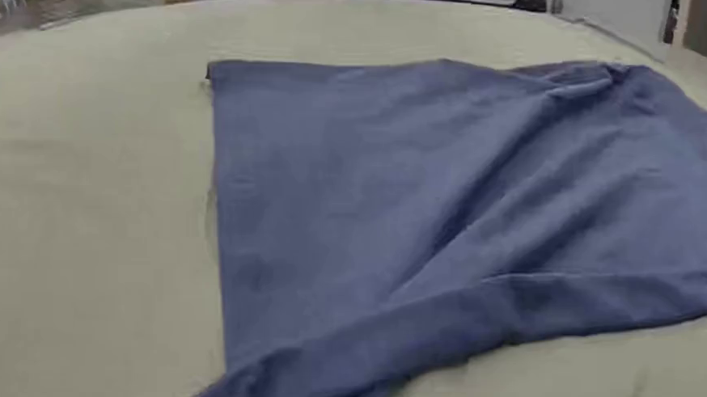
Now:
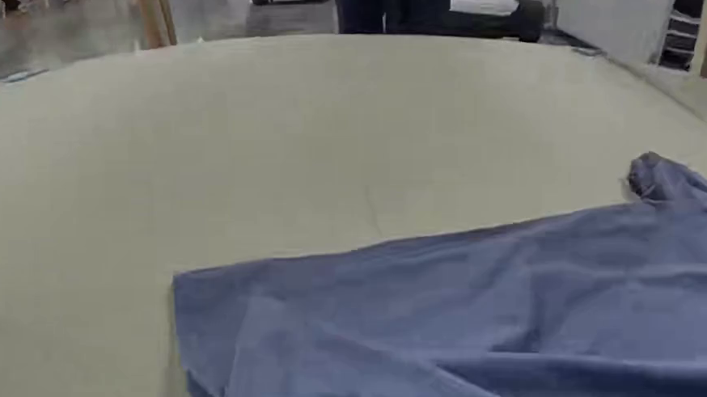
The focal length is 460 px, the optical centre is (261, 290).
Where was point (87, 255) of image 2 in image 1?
[119, 107]
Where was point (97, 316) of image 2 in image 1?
[126, 134]
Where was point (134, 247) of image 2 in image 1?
[158, 101]
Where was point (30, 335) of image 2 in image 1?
[70, 148]
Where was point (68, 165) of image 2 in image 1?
[102, 68]
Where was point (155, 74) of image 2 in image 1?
[176, 18]
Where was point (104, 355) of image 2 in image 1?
[131, 150]
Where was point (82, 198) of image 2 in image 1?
[114, 83]
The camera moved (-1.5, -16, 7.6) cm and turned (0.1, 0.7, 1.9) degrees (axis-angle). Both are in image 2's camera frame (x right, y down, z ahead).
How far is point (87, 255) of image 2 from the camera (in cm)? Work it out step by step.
Same point in image 1: (119, 107)
Lens distortion: too large to triangulate
Depth ≈ 37.8 cm
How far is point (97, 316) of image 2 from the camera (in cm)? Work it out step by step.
Same point in image 1: (126, 134)
Lens distortion: too large to triangulate
Depth ≈ 32.4 cm
